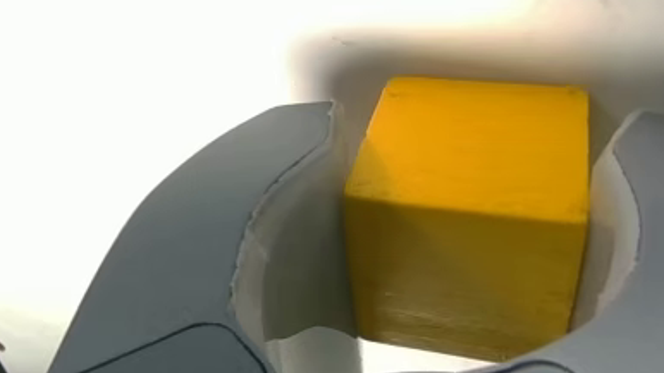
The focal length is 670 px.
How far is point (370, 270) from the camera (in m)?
0.119
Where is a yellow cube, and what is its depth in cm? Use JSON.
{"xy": [467, 188], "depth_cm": 10.9}
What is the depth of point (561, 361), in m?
0.062
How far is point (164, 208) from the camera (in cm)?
9.3
